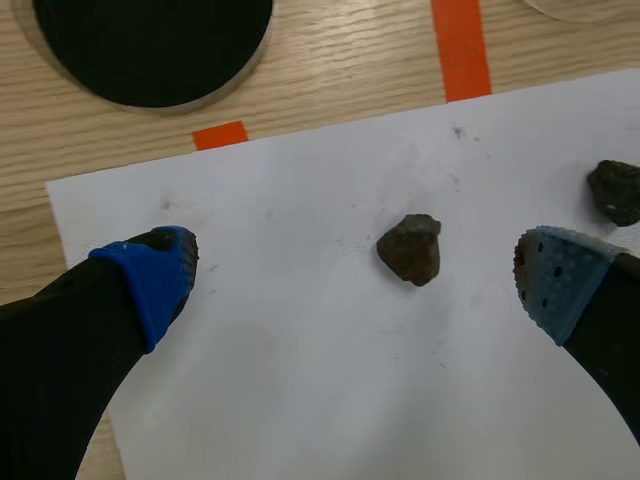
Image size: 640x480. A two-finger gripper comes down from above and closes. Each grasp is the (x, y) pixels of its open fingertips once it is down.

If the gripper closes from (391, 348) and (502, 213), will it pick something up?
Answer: No

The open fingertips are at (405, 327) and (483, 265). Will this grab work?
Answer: No

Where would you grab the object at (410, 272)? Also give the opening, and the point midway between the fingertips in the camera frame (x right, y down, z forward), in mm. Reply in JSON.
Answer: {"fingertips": [[386, 303], [423, 187]], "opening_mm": 49, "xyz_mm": [33, -1, 159]}

